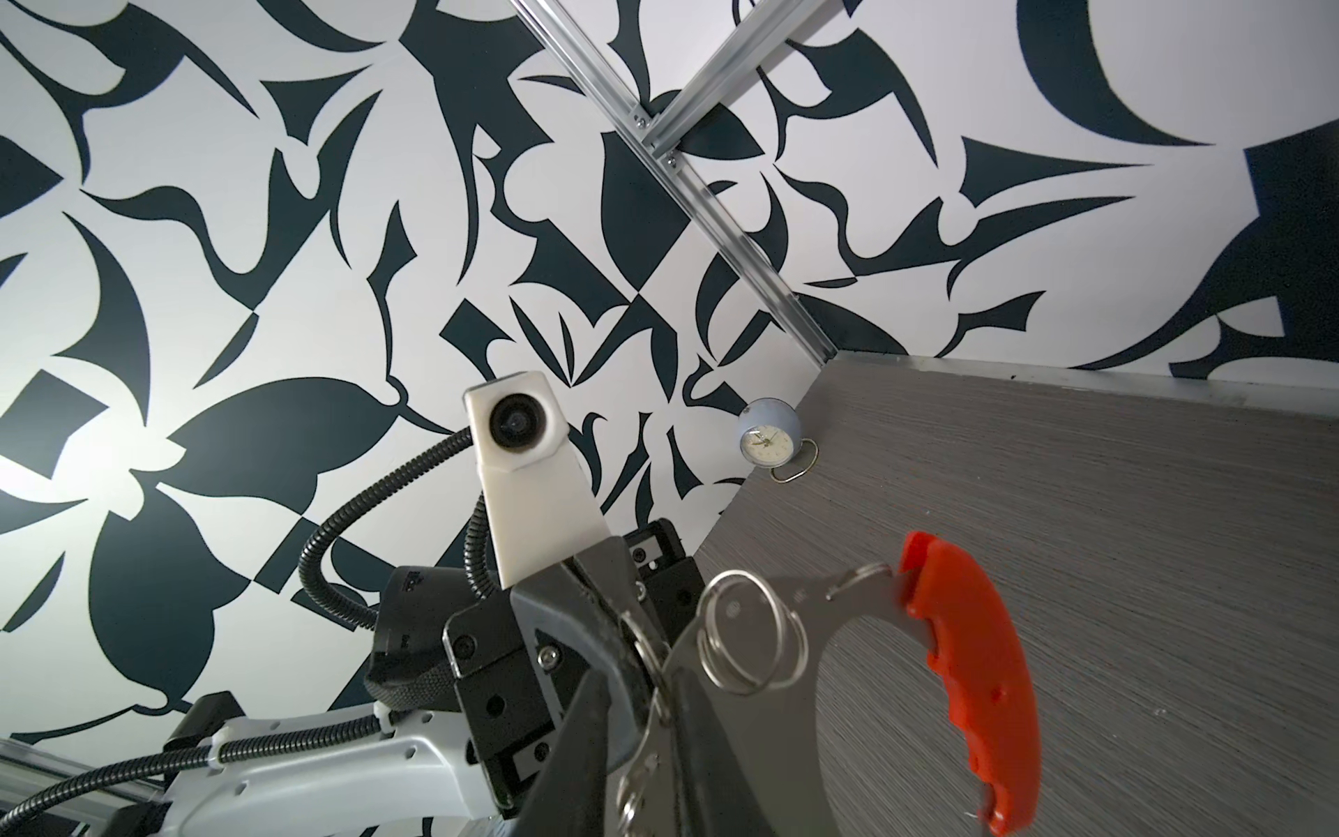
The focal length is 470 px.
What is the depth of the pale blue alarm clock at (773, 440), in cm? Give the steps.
True span ≈ 8.6 cm
Edges: (746, 458), (800, 423)
Apparent span = √((800 - 746)² + (458 - 423)²) = 64 px
Depth = focal length × true span / apparent span = 470 × 8.6 / 64 = 63.2 cm
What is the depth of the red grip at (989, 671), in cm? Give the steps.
True span ≈ 2.2 cm
Edges: (946, 688), (1024, 658)
Apparent span = √((1024 - 946)² + (688 - 658)²) = 84 px
Depth = focal length × true span / apparent span = 470 × 2.2 / 84 = 12.3 cm
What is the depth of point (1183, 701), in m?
0.284
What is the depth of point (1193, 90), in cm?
26.8
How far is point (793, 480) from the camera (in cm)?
64.4
